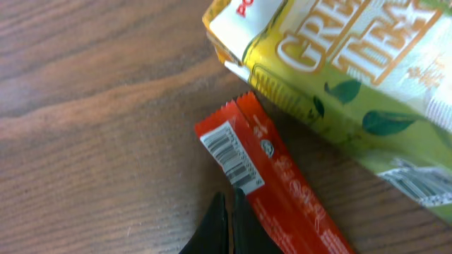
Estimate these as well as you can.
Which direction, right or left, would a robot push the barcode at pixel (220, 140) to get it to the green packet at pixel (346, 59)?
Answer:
Right
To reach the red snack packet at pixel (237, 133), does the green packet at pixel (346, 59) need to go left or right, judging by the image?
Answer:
Left
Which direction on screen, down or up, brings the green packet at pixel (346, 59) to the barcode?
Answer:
Down
